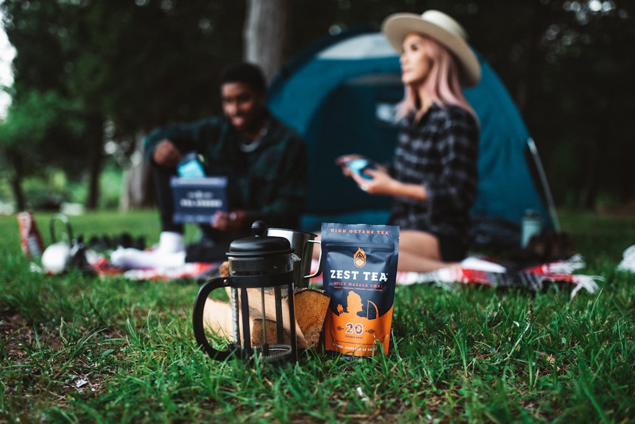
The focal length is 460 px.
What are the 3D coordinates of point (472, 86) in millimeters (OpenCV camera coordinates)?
(914, -739, 2732)

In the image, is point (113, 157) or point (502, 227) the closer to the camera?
point (502, 227)

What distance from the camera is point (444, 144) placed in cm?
234

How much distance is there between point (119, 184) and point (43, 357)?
3710 centimetres

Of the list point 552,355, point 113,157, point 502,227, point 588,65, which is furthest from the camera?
point 113,157

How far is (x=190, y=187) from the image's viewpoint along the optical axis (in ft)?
7.93

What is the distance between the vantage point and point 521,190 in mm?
3592

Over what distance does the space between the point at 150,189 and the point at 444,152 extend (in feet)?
30.5

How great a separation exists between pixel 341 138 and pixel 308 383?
12.2 ft

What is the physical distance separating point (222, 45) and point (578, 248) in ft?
24.1

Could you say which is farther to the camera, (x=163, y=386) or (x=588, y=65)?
(x=588, y=65)

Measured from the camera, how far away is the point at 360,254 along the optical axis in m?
1.14

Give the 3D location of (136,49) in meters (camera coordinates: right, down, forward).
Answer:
(-3.03, -2.72, 7.75)

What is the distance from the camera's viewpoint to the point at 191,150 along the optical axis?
8.96 ft

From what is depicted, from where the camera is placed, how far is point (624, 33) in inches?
325

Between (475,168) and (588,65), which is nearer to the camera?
(475,168)

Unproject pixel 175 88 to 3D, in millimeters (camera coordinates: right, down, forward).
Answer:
(-2537, -2202, 8266)

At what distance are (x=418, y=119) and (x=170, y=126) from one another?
1.44 meters

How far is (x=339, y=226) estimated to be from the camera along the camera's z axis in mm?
1155

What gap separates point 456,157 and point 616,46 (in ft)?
30.0

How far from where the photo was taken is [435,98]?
2373 millimetres

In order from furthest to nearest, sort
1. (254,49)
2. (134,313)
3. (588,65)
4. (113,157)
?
(113,157)
(588,65)
(254,49)
(134,313)

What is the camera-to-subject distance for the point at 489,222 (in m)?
3.67
